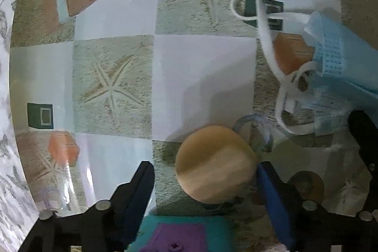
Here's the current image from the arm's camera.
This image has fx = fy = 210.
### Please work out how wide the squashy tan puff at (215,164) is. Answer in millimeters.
40 mm

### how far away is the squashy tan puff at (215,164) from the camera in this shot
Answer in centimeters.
9.8 cm

